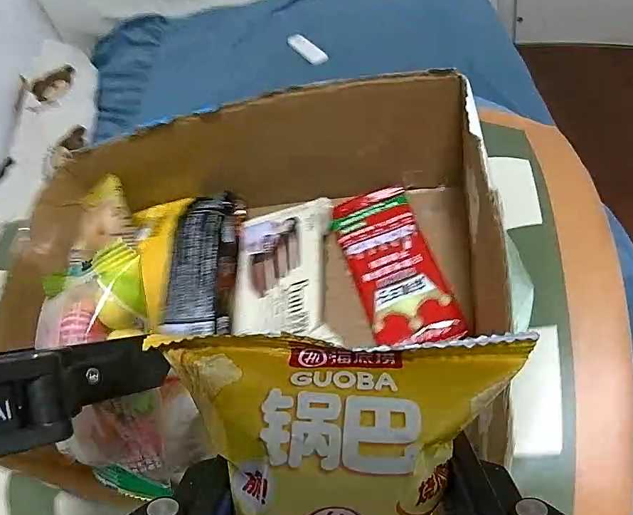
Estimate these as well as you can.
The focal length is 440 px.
larger camera distance point (353, 159) or point (503, 0): point (503, 0)
larger camera distance point (77, 64) or point (555, 410): point (77, 64)
depth at point (459, 297): 273 millimetres
point (296, 325) observed depth: 266 millimetres
spatial distance point (296, 325) to point (353, 159): 126 millimetres
depth reading for point (171, 300): 302 millimetres
